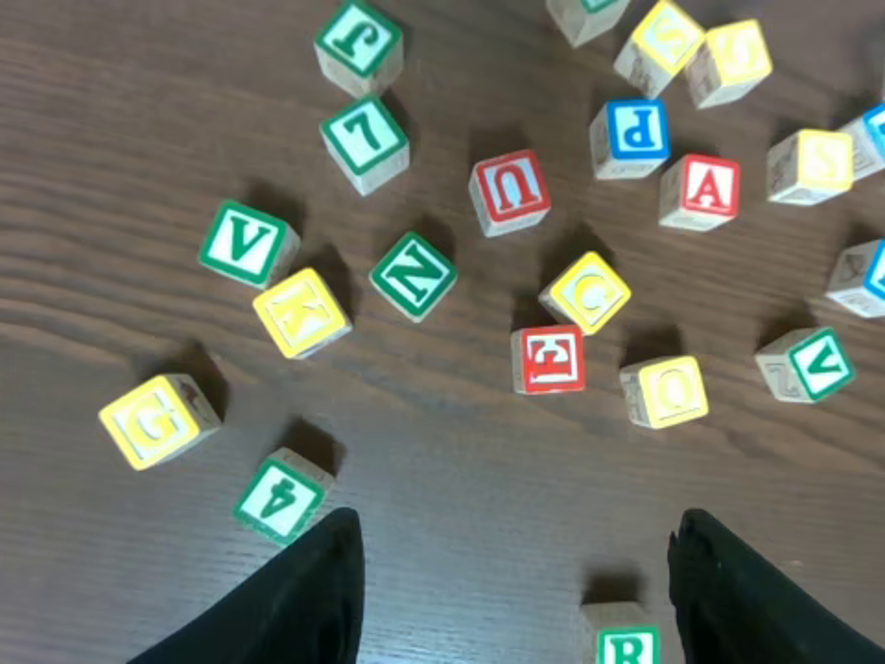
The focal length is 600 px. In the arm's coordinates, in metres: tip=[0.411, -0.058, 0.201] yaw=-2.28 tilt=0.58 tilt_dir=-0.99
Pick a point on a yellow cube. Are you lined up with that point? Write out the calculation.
Yellow cube: at (662, 380)
Where the gripper would land: (435, 441)
Offset right in the picture ≈ 0.105 m
Offset up in the picture ≈ 0.030 m
Picture right, in the arm's axes = (cos(yaw), sin(yaw)) = (cos(-2.28), sin(-2.28)) = (-0.651, -0.759)
Picture up, in the arm's axes = (-sin(yaw), cos(yaw)) = (0.759, -0.651)
Move = offset right · picture right + offset up · picture up = 0.105 · (-0.651, -0.759) + 0.030 · (0.759, -0.651) = (-0.046, -0.099) m
New position = tip + move = (0.411, -0.058) + (-0.046, -0.099) = (0.365, -0.157) m
Distance to move = √((-0.046)² + (-0.099)²) = 0.109 m
Lined up (within 0.02 m)? 0.109 ≥ 0.02, so no
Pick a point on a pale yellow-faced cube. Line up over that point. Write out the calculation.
Pale yellow-faced cube: at (810, 159)
Where the gripper would land: (435, 441)
Offset right in the picture ≈ 0.186 m
Offset up in the picture ≈ 0.144 m
Picture right, in the arm's axes = (cos(yaw), sin(yaw)) = (cos(-2.28), sin(-2.28)) = (-0.651, -0.759)
Picture up, in the arm's axes = (-sin(yaw), cos(yaw)) = (0.759, -0.651)
Move = offset right · picture right + offset up · picture up = 0.186 · (-0.651, -0.759) + 0.144 · (0.759, -0.651) = (-0.012, -0.235) m
New position = tip + move = (0.411, -0.058) + (-0.012, -0.235) = (0.399, -0.293) m
Distance to move = √((-0.012)² + (-0.235)²) = 0.235 m
Already lined up (within 0.02 m)? 0.235 ≥ 0.02, so no
